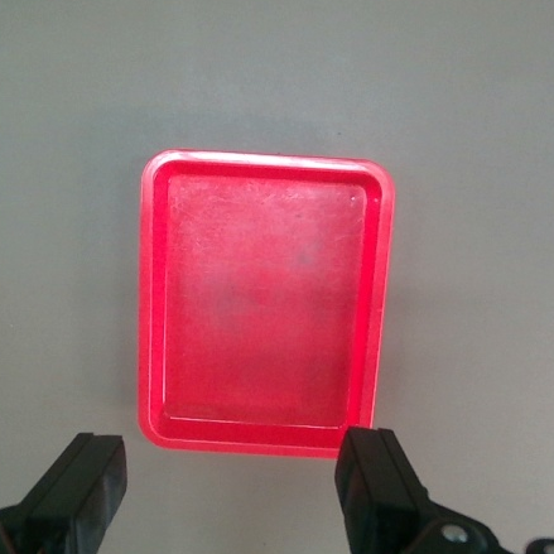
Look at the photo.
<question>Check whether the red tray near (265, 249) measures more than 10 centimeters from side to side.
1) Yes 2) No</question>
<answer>1)</answer>
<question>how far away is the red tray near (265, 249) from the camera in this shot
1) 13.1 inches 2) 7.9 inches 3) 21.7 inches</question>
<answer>3)</answer>
